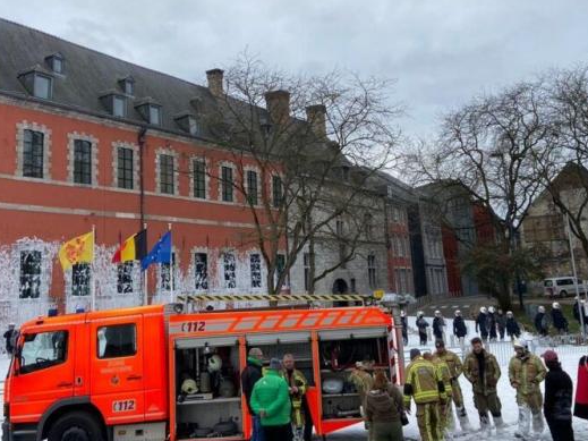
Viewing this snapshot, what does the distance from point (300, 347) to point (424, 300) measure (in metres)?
49.2

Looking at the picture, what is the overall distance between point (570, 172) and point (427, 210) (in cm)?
963

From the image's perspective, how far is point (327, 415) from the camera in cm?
1090

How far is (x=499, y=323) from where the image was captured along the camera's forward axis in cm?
2598

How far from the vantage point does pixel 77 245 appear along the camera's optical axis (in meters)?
21.7

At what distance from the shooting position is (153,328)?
1036 centimetres

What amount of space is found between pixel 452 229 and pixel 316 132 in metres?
11.1

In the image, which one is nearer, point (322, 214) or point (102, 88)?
point (102, 88)

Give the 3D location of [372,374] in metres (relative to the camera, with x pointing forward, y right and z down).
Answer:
(10.36, 1.31, 2.59)

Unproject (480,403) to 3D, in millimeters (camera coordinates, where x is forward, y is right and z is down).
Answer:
(10891, 3304, 3223)

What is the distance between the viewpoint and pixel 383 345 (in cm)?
1125

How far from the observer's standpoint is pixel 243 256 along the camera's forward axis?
38586 millimetres

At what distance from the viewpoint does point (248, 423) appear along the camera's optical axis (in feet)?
34.0

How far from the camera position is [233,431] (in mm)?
10563

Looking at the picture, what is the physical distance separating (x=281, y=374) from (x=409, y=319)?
114 ft

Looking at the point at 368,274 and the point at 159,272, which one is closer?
the point at 159,272

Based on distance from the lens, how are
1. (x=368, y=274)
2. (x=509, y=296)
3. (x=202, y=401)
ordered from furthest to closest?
1. (x=368, y=274)
2. (x=509, y=296)
3. (x=202, y=401)

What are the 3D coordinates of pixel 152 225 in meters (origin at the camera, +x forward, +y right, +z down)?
(33.20, -7.64, 0.24)

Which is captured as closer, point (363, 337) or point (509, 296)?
point (363, 337)

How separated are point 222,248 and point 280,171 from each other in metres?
6.17

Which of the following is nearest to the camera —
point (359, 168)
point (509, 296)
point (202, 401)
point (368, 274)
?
point (202, 401)

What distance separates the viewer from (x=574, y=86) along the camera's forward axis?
3393cm

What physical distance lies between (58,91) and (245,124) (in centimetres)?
947
